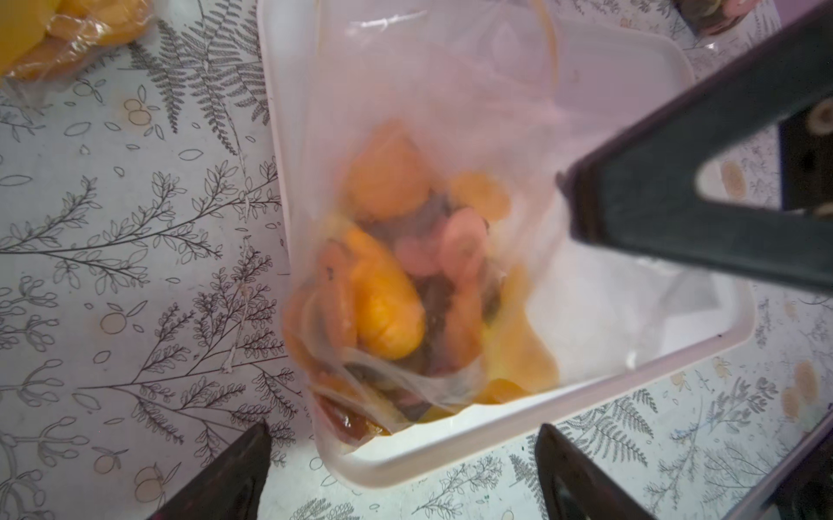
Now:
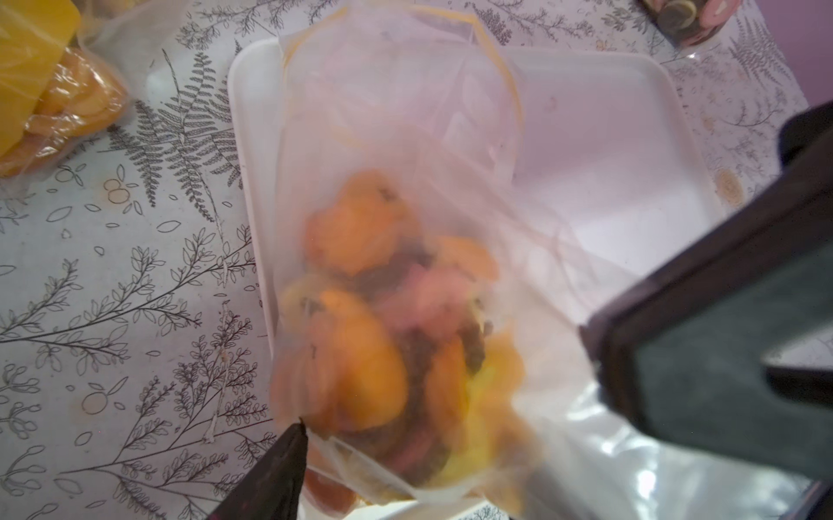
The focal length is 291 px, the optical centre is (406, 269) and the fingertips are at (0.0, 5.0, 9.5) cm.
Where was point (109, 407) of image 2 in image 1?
[127, 328]
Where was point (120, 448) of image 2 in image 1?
[139, 370]
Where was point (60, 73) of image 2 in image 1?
out of view
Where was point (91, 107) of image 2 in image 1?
[116, 16]
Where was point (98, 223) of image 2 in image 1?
[118, 143]
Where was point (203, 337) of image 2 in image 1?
[223, 269]
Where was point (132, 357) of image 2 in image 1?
[151, 281]
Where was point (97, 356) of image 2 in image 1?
[116, 278]
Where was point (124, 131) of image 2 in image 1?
[145, 50]
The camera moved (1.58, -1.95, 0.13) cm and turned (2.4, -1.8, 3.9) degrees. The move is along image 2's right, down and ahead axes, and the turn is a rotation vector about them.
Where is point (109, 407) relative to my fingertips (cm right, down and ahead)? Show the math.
Match in image 1: (127, 328)
Lens distortion: small, but non-square pixels can throw off triangulation
Depth by eye ≈ 13.0 cm
Right of the camera ≈ -13.3 cm
Down from the camera ≈ 5.7 cm
Offset = (right, down, depth) - fingertips = (-13.3, 5.7, 13.0) - (0.0, 5.0, 9.5) = (-13.3, 0.7, 3.5) cm
Between the fingers? no
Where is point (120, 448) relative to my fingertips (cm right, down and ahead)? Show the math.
Match in image 1: (139, 370)
Lens distortion: small, but non-square pixels can throw off triangulation
Depth by eye ≈ 12.8 cm
Right of the camera ≈ -12.6 cm
Down from the camera ≈ 7.4 cm
Offset = (right, down, depth) - fingertips = (-12.6, 7.4, 12.8) - (0.0, 5.0, 9.5) = (-12.6, 2.4, 3.3) cm
Between the fingers? no
